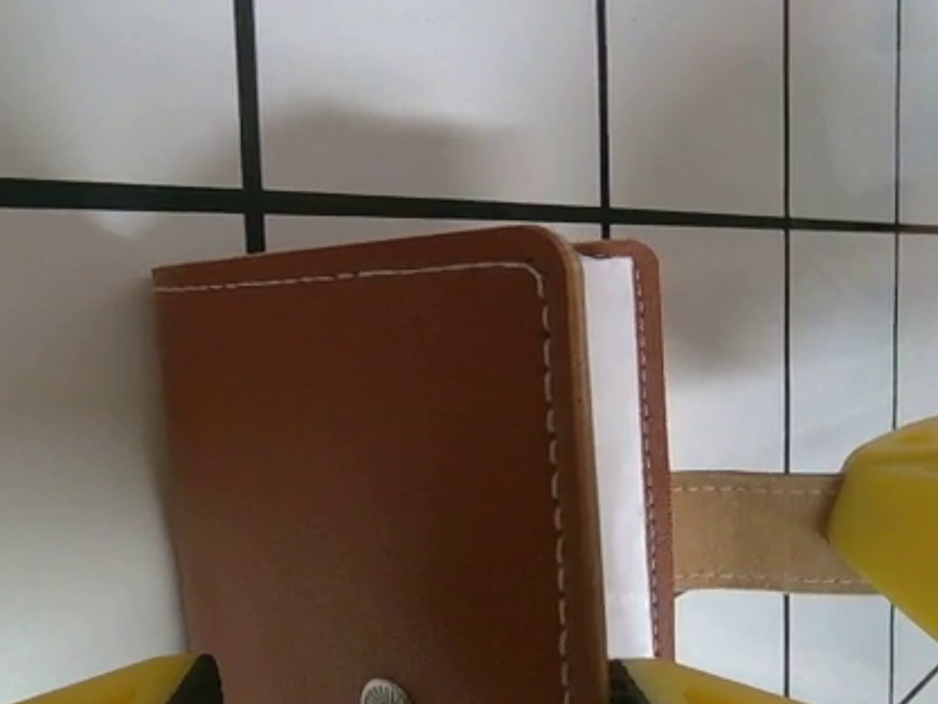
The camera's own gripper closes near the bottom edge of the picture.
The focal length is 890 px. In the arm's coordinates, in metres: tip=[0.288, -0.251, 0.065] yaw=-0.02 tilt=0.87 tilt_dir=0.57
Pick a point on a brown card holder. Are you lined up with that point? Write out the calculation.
Brown card holder: at (381, 486)
Where the gripper would land, going straight down: (202, 615)
Error right in the image ≈ 0.004 m
Error up in the image ≈ 0.021 m
Image right, in the arm's axes = (cos(yaw), sin(yaw)) = (cos(-0.02), sin(-0.02)) = (1.000, -0.020)
Image up, in the arm's axes = (-sin(yaw), cos(yaw)) = (0.020, 1.000)
Move = error right × image right + error up × image up = 0.004 × (1.000, -0.020) + 0.021 × (0.020, 1.000) = (0.004, 0.021) m
Target = tip + move = (0.288, -0.251) + (0.004, 0.021) = (0.292, -0.230) m
Distance to move = √(0.004² + 0.021²) = 0.021 m
Lined up (within 0.02 m)? 0.021 ≥ 0.02, so no
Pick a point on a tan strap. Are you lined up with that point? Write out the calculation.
Tan strap: at (750, 531)
Where the gripper would land, going straight down: (202, 615)
Error right in the image ≈ 0.084 m
Error up in the image ≈ 0.006 m
Image right, in the arm's axes = (cos(yaw), sin(yaw)) = (cos(-0.02), sin(-0.02)) = (1.000, -0.020)
Image up, in the arm's axes = (-sin(yaw), cos(yaw)) = (0.020, 1.000)
Move = error right × image right + error up × image up = 0.084 × (1.000, -0.020) + 0.006 × (0.020, 1.000) = (0.084, 0.004) m
Target = tip + move = (0.288, -0.251) + (0.084, 0.004) = (0.372, -0.247) m
Distance to move = √(0.084² + 0.004²) = 0.084 m
Lined up (within 0.02 m)? 0.084 ≥ 0.02, so no
